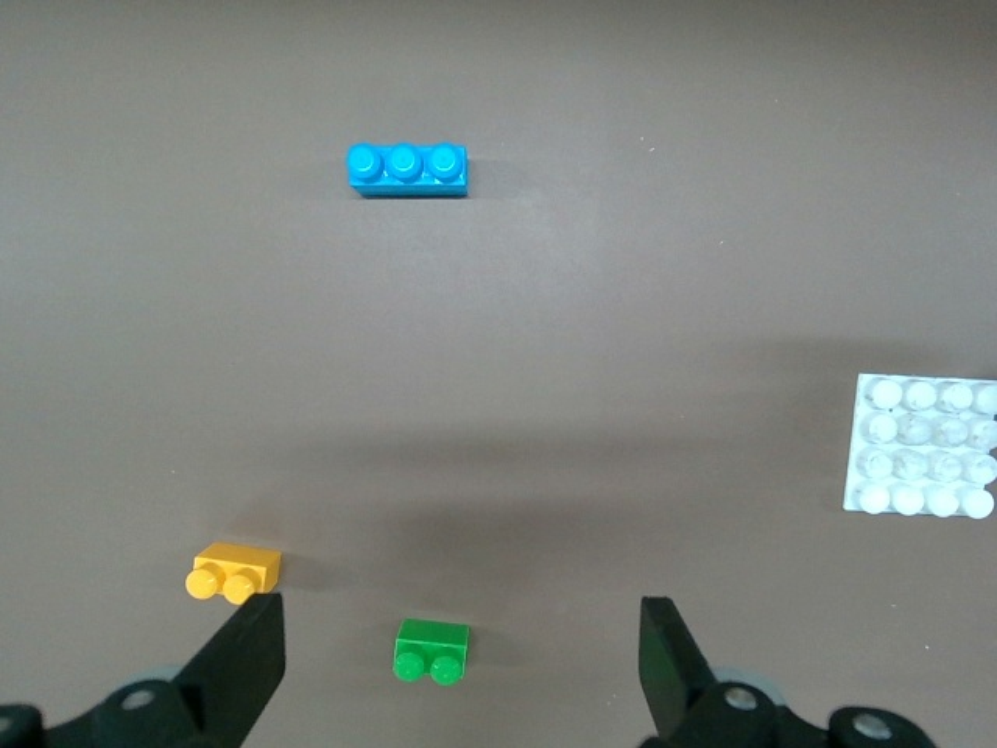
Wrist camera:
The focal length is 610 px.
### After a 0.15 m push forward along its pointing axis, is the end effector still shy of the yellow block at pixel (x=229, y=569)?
Yes.

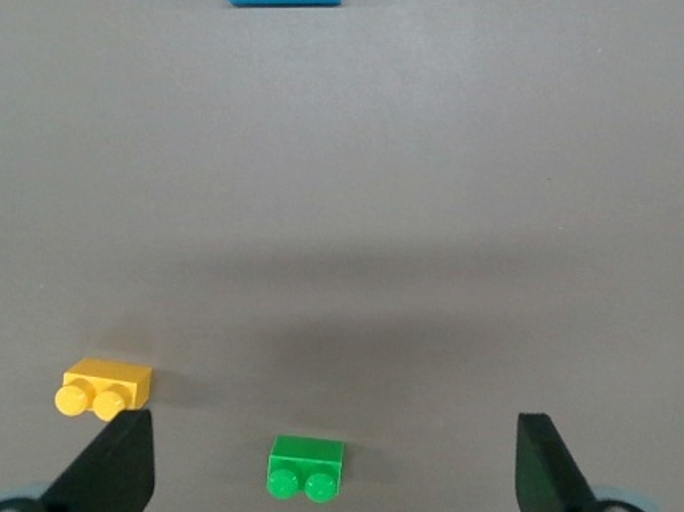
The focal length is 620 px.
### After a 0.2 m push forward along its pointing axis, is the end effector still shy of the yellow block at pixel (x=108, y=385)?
Yes.

